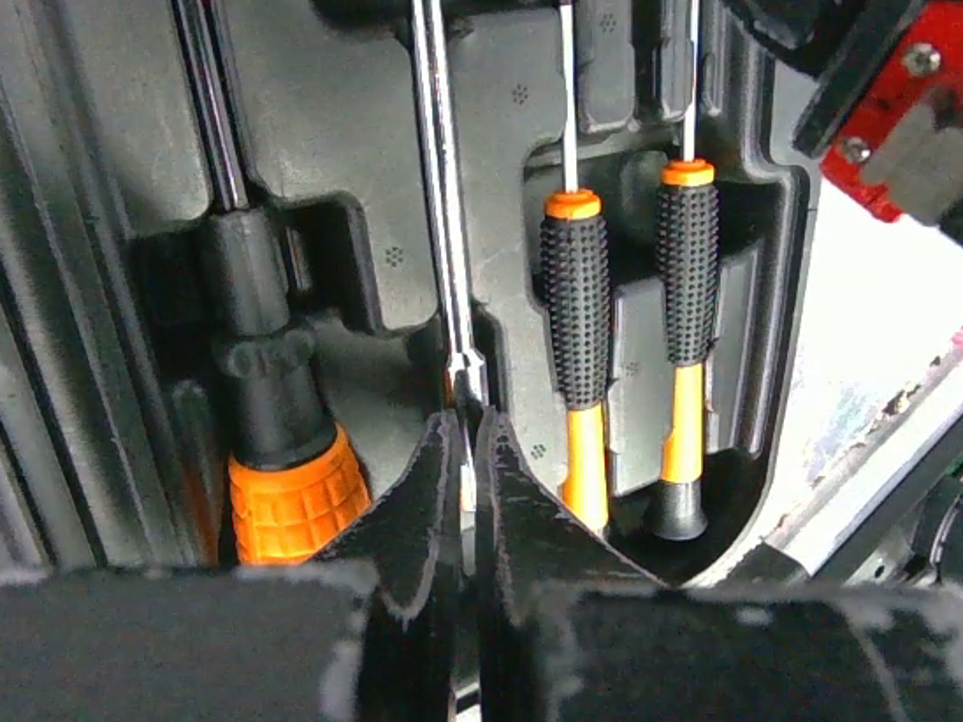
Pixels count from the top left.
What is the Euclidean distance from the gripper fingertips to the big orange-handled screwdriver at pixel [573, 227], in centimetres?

Roughly 4.4 cm.

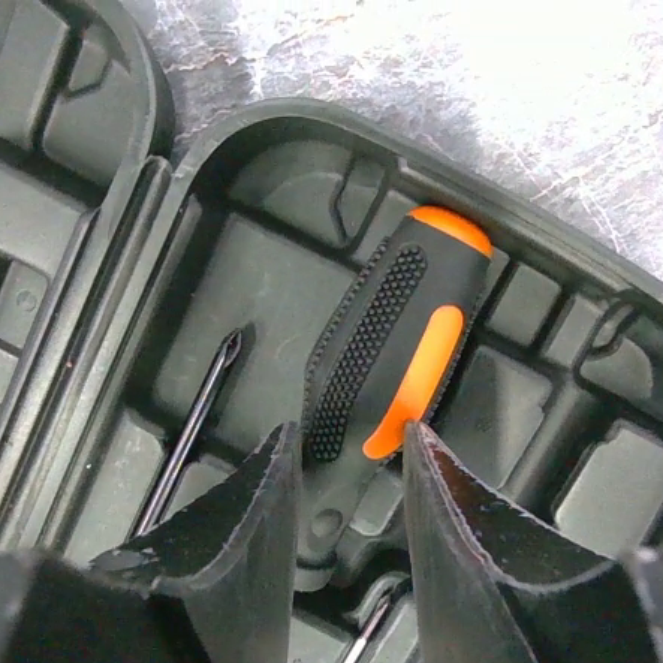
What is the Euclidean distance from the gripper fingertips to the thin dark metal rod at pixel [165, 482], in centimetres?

Roughly 5.3 cm.

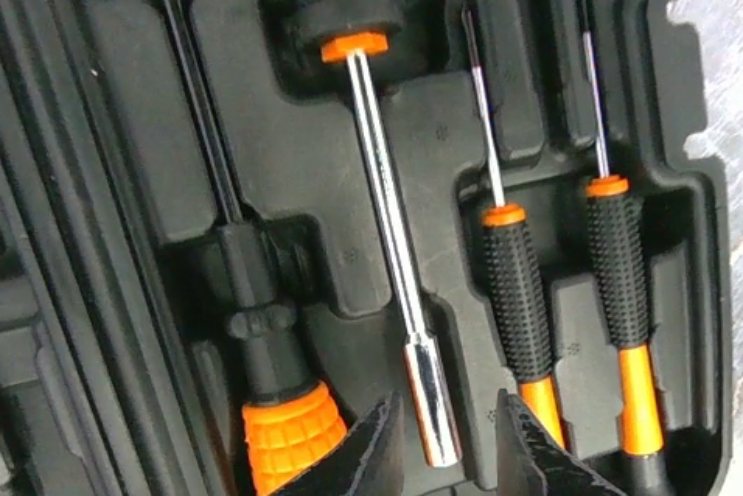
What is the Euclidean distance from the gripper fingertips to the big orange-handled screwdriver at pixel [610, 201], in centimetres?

Roughly 6.9 cm.

